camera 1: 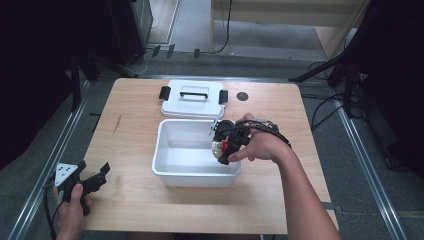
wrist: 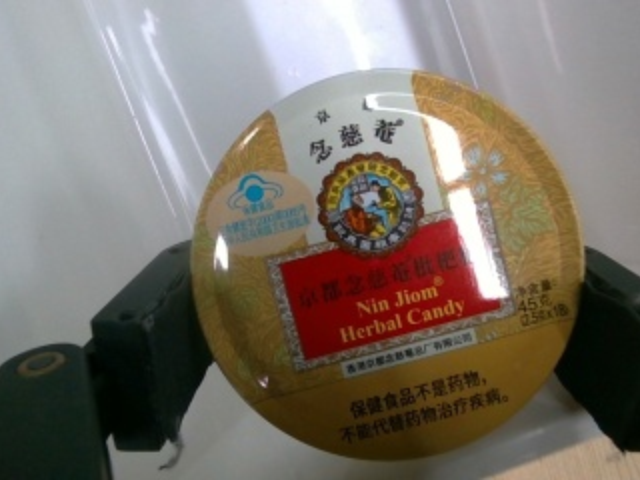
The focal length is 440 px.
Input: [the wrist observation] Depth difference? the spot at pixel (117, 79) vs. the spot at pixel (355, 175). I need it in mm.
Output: 125 mm.
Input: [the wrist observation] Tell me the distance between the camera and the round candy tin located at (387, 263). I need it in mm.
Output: About 71 mm.
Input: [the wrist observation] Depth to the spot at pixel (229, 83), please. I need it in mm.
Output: 194 mm, roughly.
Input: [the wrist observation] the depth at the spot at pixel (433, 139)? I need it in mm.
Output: Depth: 69 mm.
